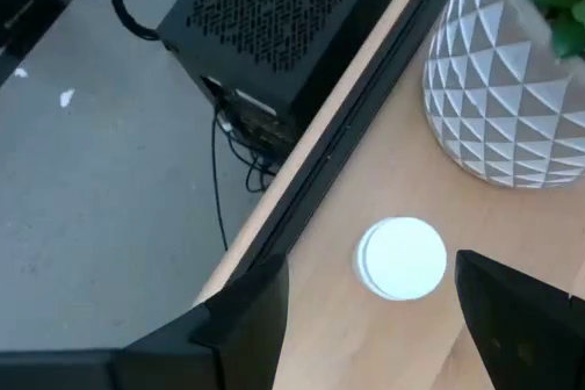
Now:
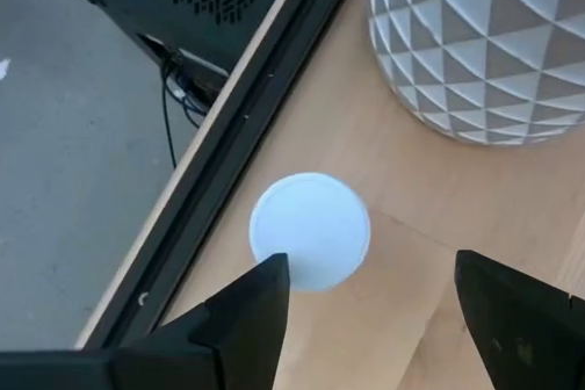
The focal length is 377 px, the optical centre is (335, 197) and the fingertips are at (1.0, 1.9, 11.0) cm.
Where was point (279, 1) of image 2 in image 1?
[353, 70]
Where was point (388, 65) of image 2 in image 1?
[439, 124]
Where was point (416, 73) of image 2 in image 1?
[461, 132]
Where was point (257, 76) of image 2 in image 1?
[339, 126]
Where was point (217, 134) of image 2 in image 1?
[306, 170]
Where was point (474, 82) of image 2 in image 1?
[506, 143]
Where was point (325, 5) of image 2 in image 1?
[391, 77]
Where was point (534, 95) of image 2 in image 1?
[549, 154]
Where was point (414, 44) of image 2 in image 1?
[463, 113]
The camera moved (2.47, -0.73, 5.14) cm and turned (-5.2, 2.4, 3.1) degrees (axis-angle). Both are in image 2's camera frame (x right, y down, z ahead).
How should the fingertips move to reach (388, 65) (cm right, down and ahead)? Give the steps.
Match in image 1: (439, 124)
Lens distortion: small
Without the rotation = (439, 124) rotated by (5.2, -2.4, -3.1) degrees = (419, 84)
Shift in x = 419 − 388 = 31 px
Pixels from centre = 419 − 335 = 84 px
Depth = (focal length × move right − pixels from centre × move ahead) ÷ shift = (377 × 2.47 − 84 × 5.14) ÷ 31 = (931.19 − 431.76) ÷ 31 = 499.43 ÷ 31 = 16.1 cm
Right of the camera = (x − centre x) × depth ÷ focal length = (388 − 335) × 16.1 ÷ 377 = 2.3 cm
Down from the camera = (y − centre y) × depth ÷ focal length = (65 − 197) × 16.1 ÷ 377 = -5.6 cm
From the fingertips = (right, down, depth) − fingertips = (2.3, -5.6, 16.1) − (1.0, 1.9, 11.0) = (1.3, -7.5, 5.1) cm
Would closing now pinch that exact spot? no
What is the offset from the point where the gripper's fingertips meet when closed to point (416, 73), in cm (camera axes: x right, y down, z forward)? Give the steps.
Match in image 1: (461, 132)
Lens distortion: small
Without the rotation = (461, 132) rotated by (5.2, -2.4, -3.1) degrees = (441, 91)
Shift in x = 441 − 416 = 25 px
Pixels from centre = 441 − 335 = 106 px
Depth = (focal length × move right − pixels from centre × move ahead) ÷ shift = (377 × 2.47 − 106 × 5.14) ÷ 25 = (931.19 − 544.84) ÷ 25 = 386.35 ÷ 25 = 15.5 cm
Right of the camera = (x − centre x) × depth ÷ focal length = (416 − 335) × 15.5 ÷ 377 = 3.3 cm
Down from the camera = (y − centre y) × depth ÷ focal length = (73 − 197) × 15.5 ÷ 377 = -5.1 cm
From the fingertips = (right, down, depth) − fingertips = (3.3, -5.1, 15.5) − (1.0, 1.9, 11.0) = (2.3, -7.0, 4.5) cm
Would closing now pinch that exact spot? no
